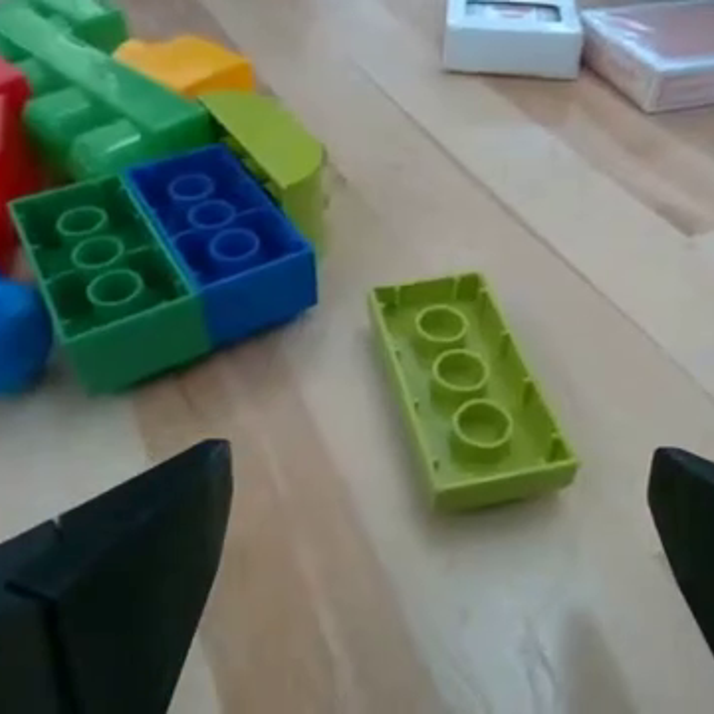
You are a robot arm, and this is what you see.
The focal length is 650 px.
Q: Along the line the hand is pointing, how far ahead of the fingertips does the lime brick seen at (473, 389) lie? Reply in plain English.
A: Looking down the gripper's axis, the fingertips are behind the lime brick seen at (473, 389) by 44 millimetres.
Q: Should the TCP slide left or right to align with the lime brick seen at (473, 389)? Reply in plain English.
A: With respect to the fingers, the lime brick seen at (473, 389) is located on the right.
